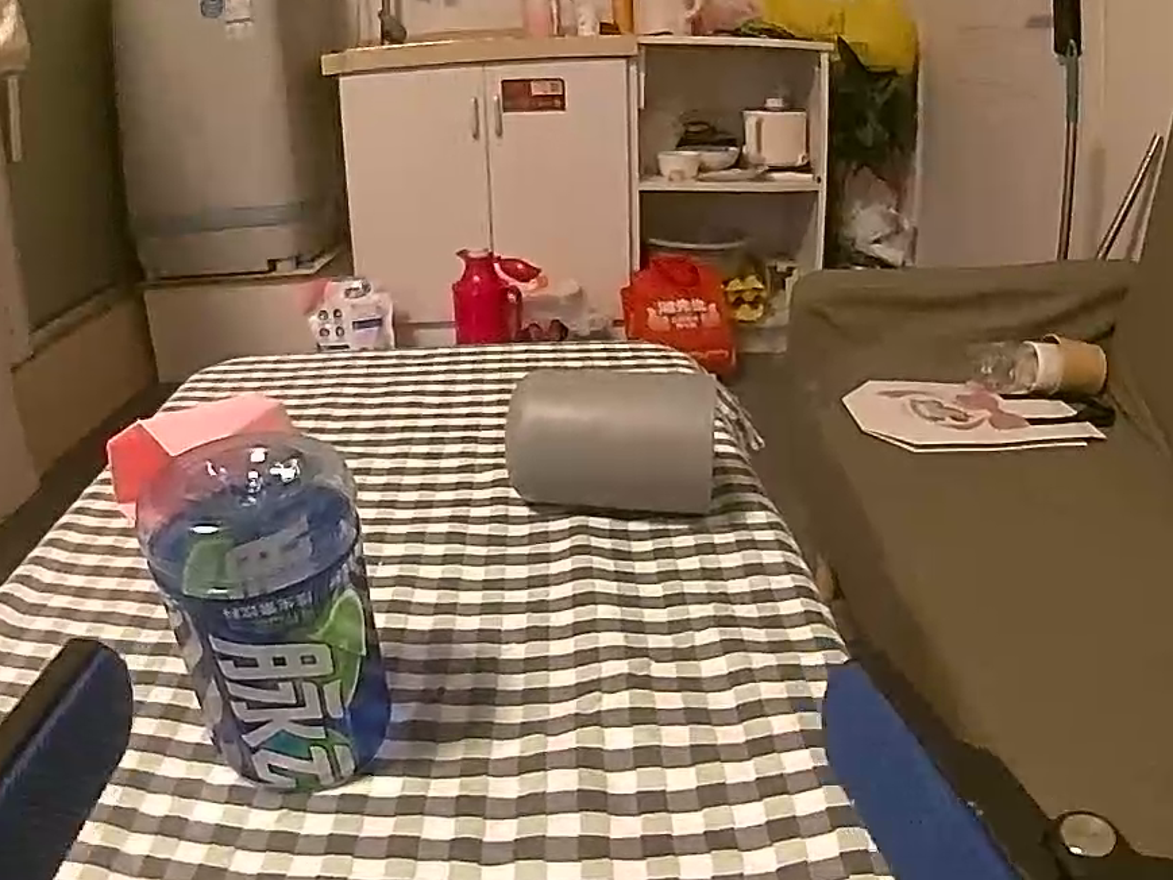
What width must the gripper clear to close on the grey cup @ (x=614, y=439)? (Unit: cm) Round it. 7 cm
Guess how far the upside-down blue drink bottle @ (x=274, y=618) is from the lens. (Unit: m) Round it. 0.23 m
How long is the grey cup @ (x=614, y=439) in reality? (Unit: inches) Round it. 4 in
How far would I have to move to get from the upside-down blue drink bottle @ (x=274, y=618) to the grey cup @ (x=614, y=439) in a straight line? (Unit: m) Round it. 0.21 m
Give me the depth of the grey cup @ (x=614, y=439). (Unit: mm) 399 mm
